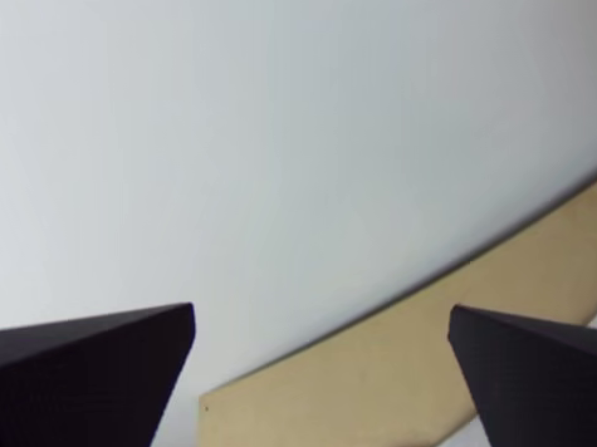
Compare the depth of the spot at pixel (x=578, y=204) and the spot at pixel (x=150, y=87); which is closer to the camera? The spot at pixel (x=150, y=87) is nearer the lens.
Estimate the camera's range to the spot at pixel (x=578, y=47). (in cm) The depth is 29.7 centimeters.
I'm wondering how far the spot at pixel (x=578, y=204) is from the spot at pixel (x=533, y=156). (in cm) Roughly 6.9 centimeters in a straight line.
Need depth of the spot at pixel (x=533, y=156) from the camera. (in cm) 37.6 centimeters or so.
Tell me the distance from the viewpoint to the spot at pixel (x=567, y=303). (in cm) I'd say 33.2 centimeters.
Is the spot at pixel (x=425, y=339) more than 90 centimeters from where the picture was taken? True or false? False.
